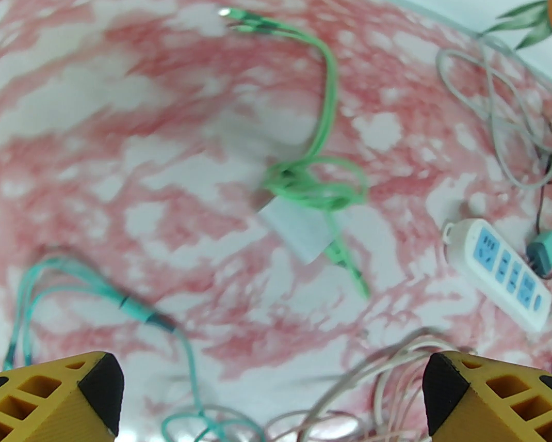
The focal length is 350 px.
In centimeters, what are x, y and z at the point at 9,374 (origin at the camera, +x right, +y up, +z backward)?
(-7.1, -4.2, -6.3)

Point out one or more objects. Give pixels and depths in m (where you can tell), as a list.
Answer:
- green cable (332, 89)
- strip (497, 271): 0.284 m
- plug (544, 252): 0.314 m

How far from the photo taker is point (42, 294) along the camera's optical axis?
0.697ft

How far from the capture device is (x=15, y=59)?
0.717 feet

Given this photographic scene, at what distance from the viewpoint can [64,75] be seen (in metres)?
0.232

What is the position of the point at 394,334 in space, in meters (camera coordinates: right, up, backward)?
(0.103, -0.100, -0.280)

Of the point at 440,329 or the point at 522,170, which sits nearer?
the point at 440,329

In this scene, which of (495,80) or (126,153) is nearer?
(126,153)

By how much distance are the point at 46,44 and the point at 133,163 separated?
0.506ft

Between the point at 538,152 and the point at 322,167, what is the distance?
1.131ft

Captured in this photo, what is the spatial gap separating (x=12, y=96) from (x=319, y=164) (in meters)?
0.277

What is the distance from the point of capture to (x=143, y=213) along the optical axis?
0.788ft

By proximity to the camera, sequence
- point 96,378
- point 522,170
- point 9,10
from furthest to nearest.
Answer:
point 522,170, point 9,10, point 96,378

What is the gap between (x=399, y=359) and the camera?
10.57 inches

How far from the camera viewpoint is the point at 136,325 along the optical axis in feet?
0.755

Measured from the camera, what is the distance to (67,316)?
21.7 cm

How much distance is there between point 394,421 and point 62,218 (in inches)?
13.21

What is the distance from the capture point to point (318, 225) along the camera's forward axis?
0.242m
